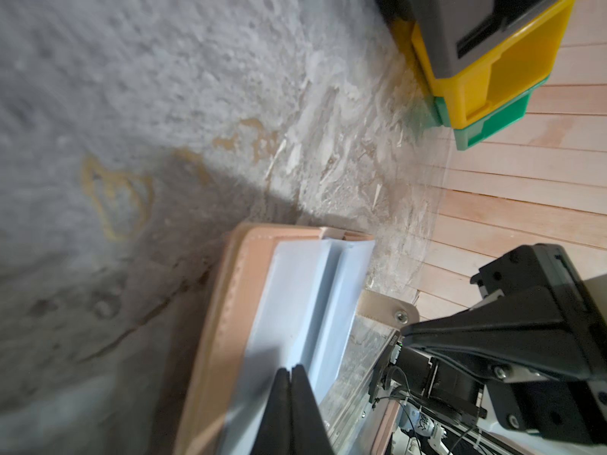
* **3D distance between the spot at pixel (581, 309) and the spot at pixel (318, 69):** 18.5 centimetres
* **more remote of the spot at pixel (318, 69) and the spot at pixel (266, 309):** the spot at pixel (318, 69)
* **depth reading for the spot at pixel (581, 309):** 14.9 centimetres
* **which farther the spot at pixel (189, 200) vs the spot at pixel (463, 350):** the spot at pixel (463, 350)
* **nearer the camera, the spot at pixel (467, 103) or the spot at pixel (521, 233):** the spot at pixel (467, 103)
